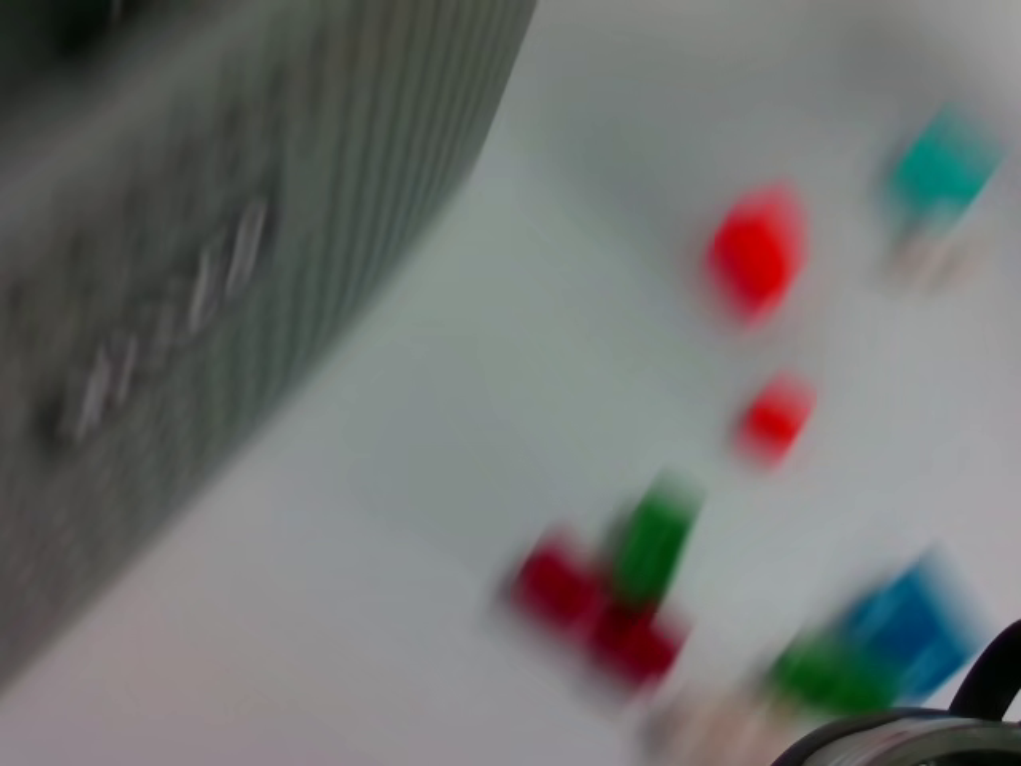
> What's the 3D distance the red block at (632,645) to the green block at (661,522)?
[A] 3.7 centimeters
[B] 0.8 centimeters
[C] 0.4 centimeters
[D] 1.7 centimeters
[A] 3.7 centimeters
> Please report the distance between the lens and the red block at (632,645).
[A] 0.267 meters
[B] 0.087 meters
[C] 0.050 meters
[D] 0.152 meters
[A] 0.267 meters
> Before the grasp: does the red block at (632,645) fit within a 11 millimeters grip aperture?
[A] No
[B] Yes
[A] No
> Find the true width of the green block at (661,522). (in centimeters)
1.6 centimeters
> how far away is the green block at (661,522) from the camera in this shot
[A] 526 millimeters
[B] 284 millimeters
[B] 284 millimeters
